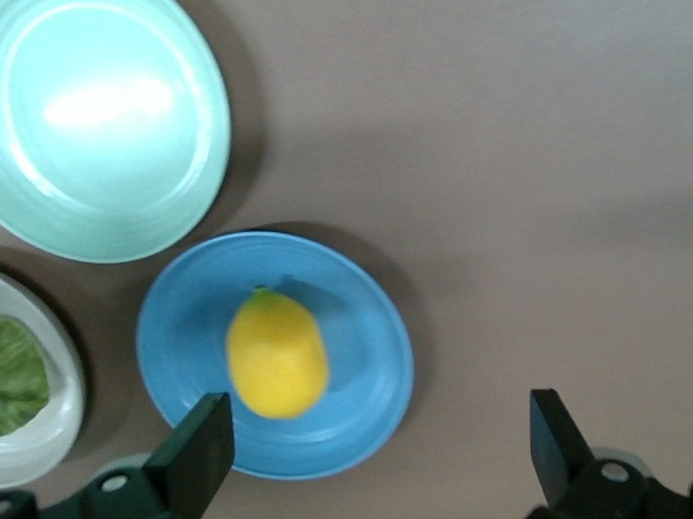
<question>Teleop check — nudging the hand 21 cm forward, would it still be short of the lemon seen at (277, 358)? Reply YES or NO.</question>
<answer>NO</answer>
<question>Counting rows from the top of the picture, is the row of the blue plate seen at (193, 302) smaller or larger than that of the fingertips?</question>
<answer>The row number is smaller for the blue plate seen at (193, 302).</answer>
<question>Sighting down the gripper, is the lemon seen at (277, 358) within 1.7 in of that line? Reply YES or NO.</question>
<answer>NO</answer>
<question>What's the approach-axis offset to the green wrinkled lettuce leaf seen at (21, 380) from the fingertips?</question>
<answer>7.8 in along the approach axis.</answer>
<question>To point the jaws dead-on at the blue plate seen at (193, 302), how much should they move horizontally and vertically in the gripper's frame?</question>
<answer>You'd move 5.9 in left and 1.1 in down.</answer>
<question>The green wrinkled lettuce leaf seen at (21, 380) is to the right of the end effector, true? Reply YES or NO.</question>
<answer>NO</answer>
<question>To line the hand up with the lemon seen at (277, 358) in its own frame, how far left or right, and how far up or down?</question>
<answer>It's 3.0 in left and 2.0 in down.</answer>
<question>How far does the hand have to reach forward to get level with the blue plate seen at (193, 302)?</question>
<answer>8.0 in ahead.</answer>
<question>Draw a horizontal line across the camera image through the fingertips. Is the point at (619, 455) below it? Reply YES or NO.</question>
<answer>YES.</answer>
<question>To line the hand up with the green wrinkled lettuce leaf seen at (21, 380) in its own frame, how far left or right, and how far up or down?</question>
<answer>Shift 10.9 in left and 3.4 in down.</answer>
